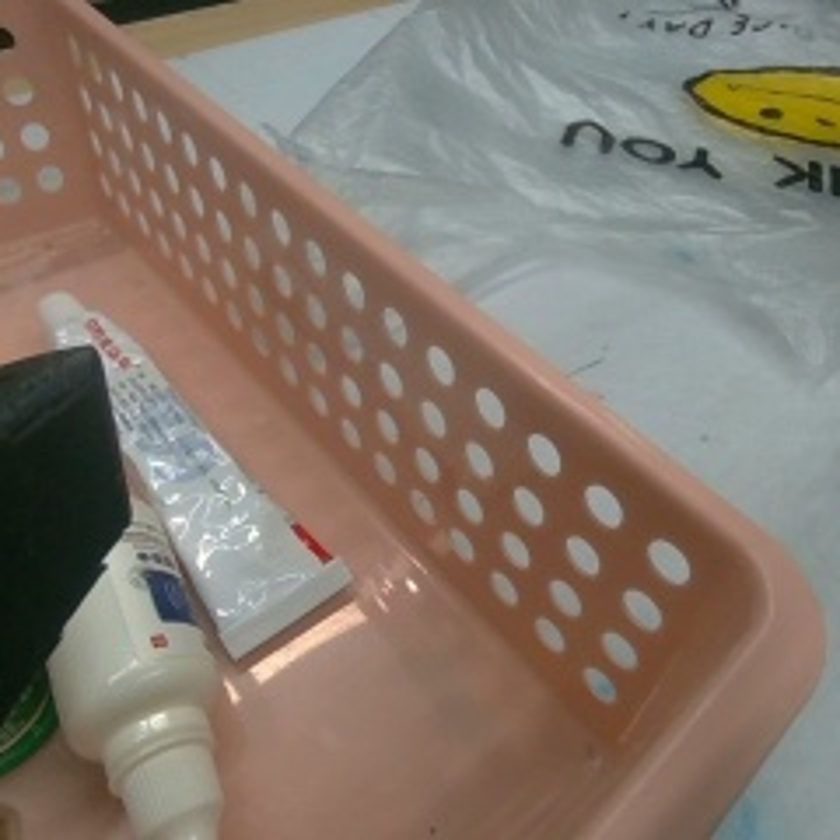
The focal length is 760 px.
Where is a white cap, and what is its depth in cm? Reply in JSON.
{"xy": [169, 782], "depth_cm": 14.6}
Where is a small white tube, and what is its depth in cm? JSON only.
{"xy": [264, 572], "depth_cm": 18.7}
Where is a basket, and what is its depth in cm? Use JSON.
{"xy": [547, 687], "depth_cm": 17.9}
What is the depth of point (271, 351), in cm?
22.1
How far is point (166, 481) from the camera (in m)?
0.20
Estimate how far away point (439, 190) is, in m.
0.32
